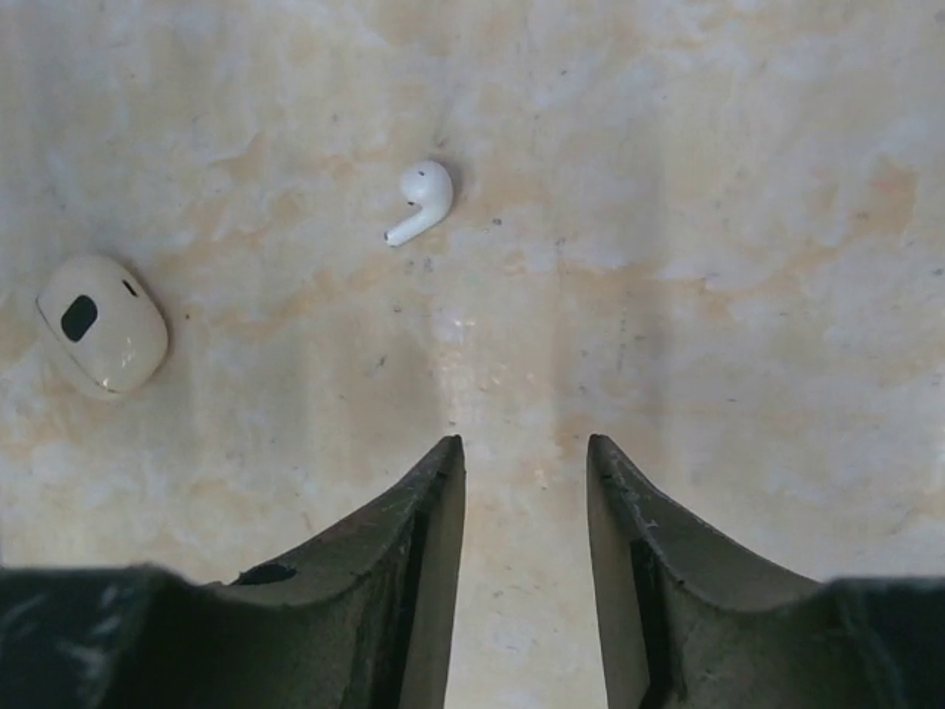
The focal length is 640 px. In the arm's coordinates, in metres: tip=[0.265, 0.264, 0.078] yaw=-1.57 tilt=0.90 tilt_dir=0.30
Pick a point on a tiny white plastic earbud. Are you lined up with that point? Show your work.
Tiny white plastic earbud: pixel (424, 180)
Spot straight below the gripper: (591, 419)
Offset right in the image ≈ -0.055 m
Offset up in the image ≈ 0.076 m
Image right, in the arm's axes = (cos(yaw), sin(yaw)) = (cos(-1.57), sin(-1.57)) = (0.001, -1.000)
Image up, in the arm's axes = (-sin(yaw), cos(yaw)) = (1.000, 0.001)
Move = offset right × image right + offset up × image up = -0.055 × (0.001, -1.000) + 0.076 × (1.000, 0.001) = (0.076, 0.055) m
Target = tip + move = (0.265, 0.264) + (0.076, 0.055) = (0.341, 0.319) m
Distance to move = √(0.076² + 0.055²) = 0.094 m
Lined up (within 0.02 m)? 0.094 ≥ 0.02, so no
